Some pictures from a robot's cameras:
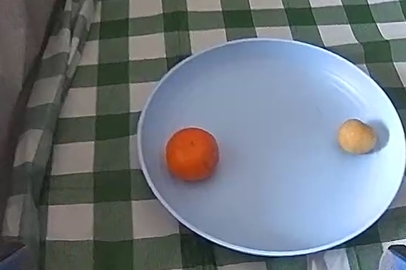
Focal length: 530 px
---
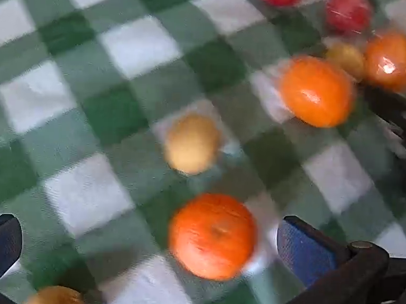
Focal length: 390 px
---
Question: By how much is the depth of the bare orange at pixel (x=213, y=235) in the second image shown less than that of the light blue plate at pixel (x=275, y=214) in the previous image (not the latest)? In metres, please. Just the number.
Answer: 0.211

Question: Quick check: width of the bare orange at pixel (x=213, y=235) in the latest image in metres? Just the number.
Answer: 0.037

